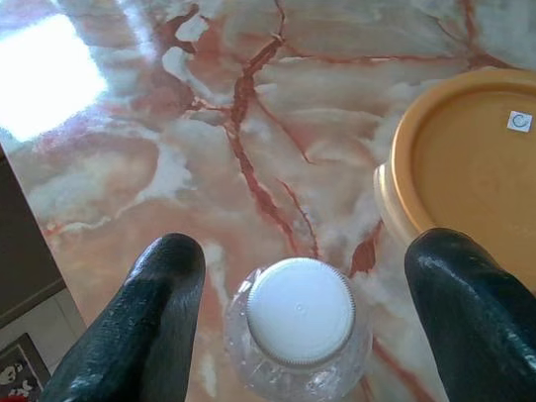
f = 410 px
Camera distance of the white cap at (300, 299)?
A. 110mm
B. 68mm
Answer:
A. 110mm
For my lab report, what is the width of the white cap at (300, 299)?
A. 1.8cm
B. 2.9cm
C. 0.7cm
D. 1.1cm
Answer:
B. 2.9cm
